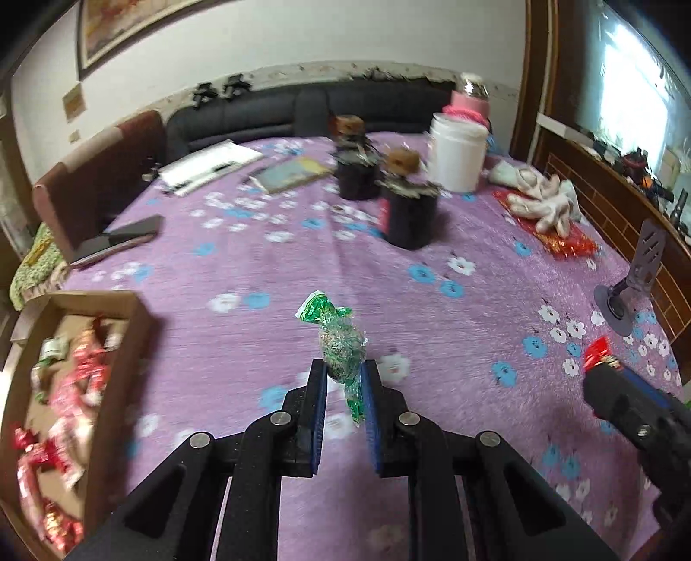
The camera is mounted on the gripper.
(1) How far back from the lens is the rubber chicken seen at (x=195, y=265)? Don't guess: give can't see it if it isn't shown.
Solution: can't see it
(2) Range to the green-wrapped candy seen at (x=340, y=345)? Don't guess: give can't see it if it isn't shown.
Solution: 0.118 m.
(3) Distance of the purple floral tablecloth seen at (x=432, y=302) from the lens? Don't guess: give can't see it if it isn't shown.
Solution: 0.217 m.
